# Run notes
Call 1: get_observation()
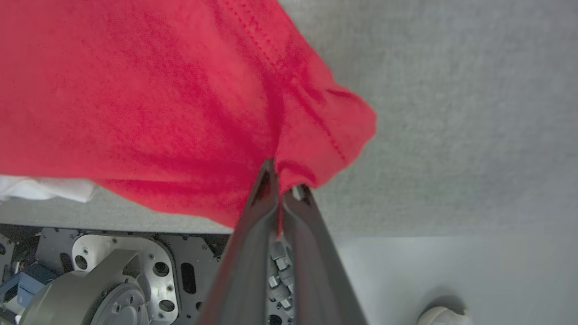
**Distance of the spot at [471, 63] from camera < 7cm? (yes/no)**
no

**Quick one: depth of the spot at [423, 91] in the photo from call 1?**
10.3cm

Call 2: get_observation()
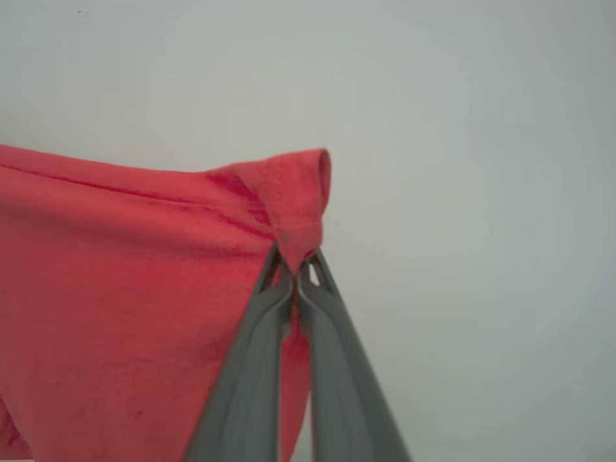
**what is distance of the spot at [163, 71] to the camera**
32.5cm

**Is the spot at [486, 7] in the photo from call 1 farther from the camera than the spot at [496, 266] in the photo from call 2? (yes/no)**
no

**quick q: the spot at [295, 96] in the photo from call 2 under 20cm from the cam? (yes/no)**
no

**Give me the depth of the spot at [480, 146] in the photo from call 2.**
29.1cm

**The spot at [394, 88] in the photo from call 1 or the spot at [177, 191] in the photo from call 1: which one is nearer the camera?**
the spot at [394, 88] in the photo from call 1

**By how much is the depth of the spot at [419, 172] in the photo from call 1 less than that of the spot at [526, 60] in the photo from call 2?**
16.6cm

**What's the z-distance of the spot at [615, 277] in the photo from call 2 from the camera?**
31.5cm

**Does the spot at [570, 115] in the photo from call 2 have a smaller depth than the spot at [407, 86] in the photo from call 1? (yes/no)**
no

